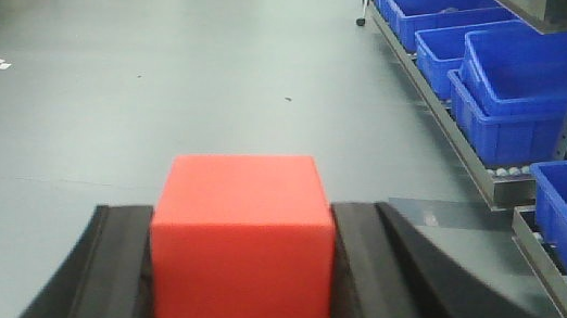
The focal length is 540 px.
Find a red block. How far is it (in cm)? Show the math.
Location: (244, 231)
Edges: (153, 264), (331, 264)
Size in pixels = 331 - 153 = 178 px
True size ~ 3.2 cm
Distance from the camera = focal length * true size / size in pixels = 540 * 3.2 / 178 = 9.7 cm
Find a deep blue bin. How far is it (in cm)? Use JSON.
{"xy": [561, 180], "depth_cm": 127.3}
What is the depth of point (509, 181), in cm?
146.6
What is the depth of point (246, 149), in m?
1.982
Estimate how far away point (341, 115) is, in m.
2.247
